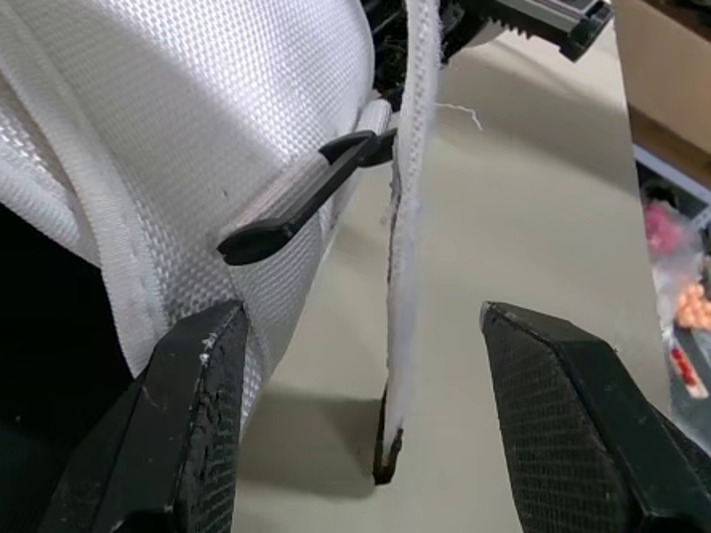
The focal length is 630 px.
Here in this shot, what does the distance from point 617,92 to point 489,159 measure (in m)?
0.14

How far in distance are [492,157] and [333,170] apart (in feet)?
0.49

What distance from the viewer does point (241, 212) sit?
9.6 cm

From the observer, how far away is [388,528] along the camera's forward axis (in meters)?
0.13

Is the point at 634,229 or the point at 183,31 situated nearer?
the point at 183,31

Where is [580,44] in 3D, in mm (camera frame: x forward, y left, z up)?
(150, -52, 52)

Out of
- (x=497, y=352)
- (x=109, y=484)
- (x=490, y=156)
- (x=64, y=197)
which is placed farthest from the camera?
(x=490, y=156)

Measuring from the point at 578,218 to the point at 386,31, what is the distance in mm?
123

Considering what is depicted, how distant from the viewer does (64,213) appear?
0.08 meters

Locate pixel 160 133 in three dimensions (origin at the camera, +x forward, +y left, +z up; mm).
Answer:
(90, 28, 19)

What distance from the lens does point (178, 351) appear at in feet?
0.27

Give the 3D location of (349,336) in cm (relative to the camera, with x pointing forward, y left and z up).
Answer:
(16.0, 0.2, -1.8)

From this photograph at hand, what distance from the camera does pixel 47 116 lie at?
8.1cm

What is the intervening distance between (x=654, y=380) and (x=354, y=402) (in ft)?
0.36

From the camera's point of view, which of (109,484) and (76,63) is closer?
(109,484)

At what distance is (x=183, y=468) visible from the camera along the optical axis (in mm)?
61

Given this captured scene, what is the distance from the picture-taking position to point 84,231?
0.266 ft

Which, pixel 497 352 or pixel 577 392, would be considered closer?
pixel 577 392

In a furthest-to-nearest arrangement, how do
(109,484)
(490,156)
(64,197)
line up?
(490,156) → (64,197) → (109,484)

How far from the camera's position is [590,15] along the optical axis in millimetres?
148

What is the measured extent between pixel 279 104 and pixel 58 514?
0.239ft

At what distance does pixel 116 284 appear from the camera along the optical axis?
0.08 metres

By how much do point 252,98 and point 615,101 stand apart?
28.3cm
